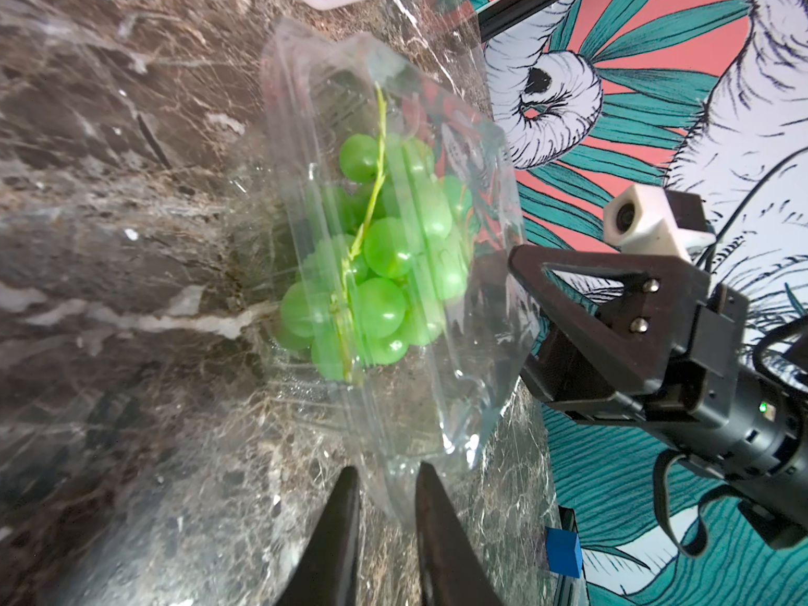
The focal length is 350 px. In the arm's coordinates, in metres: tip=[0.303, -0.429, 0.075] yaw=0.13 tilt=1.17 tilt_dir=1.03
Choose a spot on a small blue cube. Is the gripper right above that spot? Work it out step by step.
Small blue cube: pixel (565, 559)
Spot straight below the gripper: (253, 467)
Gap right in the image ≈ 0.402 m
Gap up in the image ≈ -0.124 m
Image right, in the arm's axes = (cos(yaw), sin(yaw)) = (cos(0.13), sin(0.13)) = (0.992, 0.130)
Image up, in the arm's axes = (-sin(yaw), cos(yaw)) = (-0.130, 0.992)
Move = gap right * image right + gap up * image up = 0.402 * (0.992, 0.130) + (-0.124) * (-0.130, 0.992) = (0.415, -0.071) m
New position = tip + move = (0.303, -0.429) + (0.415, -0.071) = (0.718, -0.500) m
Length of the move = sqrt(0.415^2 + (-0.071)^2) = 0.421 m
Lined up (within 0.02 m)? 0.421 >= 0.02, so no
